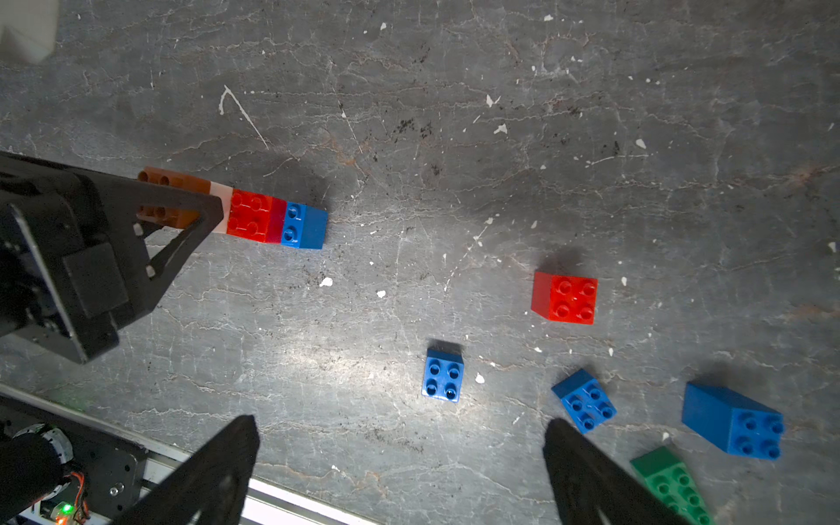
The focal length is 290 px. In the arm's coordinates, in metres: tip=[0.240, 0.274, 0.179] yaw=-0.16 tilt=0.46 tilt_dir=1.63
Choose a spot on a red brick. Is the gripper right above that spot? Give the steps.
Red brick: at (566, 297)
Spot straight below the gripper: (426, 321)
Error right in the picture ~ 0.103 m
Error up in the picture ~ 0.028 m
Picture right, in the arm's axes = (cos(yaw), sin(yaw)) = (cos(-0.16), sin(-0.16)) = (0.987, -0.159)
Picture up, in the arm's axes = (-sin(yaw), cos(yaw)) = (0.159, 0.987)
Move = error right * picture right + error up * picture up = 0.103 * (0.987, -0.159) + 0.028 * (0.159, 0.987) = (0.106, 0.011) m
New position = tip + move = (0.240, 0.274) + (0.106, 0.011) = (0.346, 0.285) m
Length of the move = sqrt(0.106**2 + 0.011**2) = 0.107 m
Lined up (within 0.02 m)? 0.107 >= 0.02, so no
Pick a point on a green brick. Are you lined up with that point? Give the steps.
Green brick: at (673, 486)
Spot straight below the gripper: (426, 321)
Error right in the picture ~ 0.195 m
Error up in the picture ~ -0.112 m
Picture right, in the arm's axes = (cos(yaw), sin(yaw)) = (cos(-0.16), sin(-0.16)) = (0.987, -0.159)
Picture up, in the arm's axes = (-sin(yaw), cos(yaw)) = (0.159, 0.987)
Move = error right * picture right + error up * picture up = 0.195 * (0.987, -0.159) + (-0.112) * (0.159, 0.987) = (0.175, -0.142) m
New position = tip + move = (0.240, 0.274) + (0.175, -0.142) = (0.415, 0.132) m
Length of the move = sqrt(0.175**2 + (-0.142)**2) = 0.225 m
Lined up (within 0.02 m)? 0.225 >= 0.02, so no
